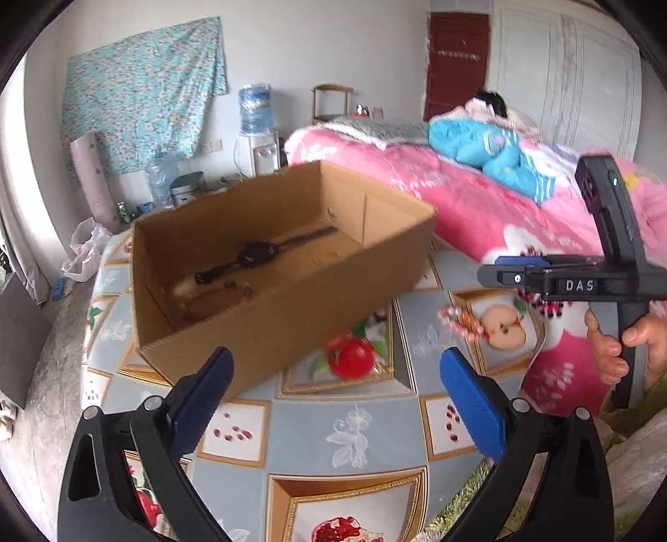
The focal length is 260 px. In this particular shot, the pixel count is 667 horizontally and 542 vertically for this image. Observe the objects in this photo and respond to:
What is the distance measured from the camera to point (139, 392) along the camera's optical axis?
0.204m

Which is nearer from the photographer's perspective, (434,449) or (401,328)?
(434,449)

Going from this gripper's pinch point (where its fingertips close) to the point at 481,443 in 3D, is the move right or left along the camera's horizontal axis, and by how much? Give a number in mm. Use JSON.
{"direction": "right", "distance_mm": 49}

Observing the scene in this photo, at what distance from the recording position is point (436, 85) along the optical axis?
2.147 meters

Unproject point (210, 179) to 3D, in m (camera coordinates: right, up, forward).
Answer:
(-1.015, 0.833, 1.819)

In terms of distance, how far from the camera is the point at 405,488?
0.509 feet

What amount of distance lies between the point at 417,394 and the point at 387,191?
23.4cm

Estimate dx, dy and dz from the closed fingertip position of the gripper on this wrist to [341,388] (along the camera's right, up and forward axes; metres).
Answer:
(0.007, -0.068, 0.101)

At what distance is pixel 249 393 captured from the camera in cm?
22.3

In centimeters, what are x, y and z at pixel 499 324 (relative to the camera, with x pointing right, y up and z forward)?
(21.0, -5.5, 27.4)

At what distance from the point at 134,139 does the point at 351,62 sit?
1.961m

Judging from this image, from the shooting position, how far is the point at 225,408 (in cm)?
20.8

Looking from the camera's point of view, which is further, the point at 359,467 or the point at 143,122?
the point at 143,122

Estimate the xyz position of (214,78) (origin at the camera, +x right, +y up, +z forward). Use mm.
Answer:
(-888, 1506, 1298)

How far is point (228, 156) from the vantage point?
5.892 ft

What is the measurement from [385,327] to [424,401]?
0.098 m

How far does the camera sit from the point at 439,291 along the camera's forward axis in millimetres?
323

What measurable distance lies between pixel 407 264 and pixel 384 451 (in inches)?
7.53

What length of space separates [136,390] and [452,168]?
2.767 ft

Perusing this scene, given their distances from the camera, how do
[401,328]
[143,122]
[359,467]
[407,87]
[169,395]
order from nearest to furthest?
1. [169,395]
2. [359,467]
3. [401,328]
4. [143,122]
5. [407,87]

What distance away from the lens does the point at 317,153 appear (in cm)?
74.7

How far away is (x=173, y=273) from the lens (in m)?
0.320

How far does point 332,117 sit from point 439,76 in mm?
1529

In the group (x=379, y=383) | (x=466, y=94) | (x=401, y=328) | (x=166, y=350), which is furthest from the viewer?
(x=466, y=94)

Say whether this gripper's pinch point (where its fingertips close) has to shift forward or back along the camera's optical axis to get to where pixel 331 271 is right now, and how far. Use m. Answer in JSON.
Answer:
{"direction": "forward", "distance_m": 0.061}

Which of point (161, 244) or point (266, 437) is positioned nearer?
point (266, 437)

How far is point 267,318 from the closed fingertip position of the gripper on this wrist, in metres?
0.068
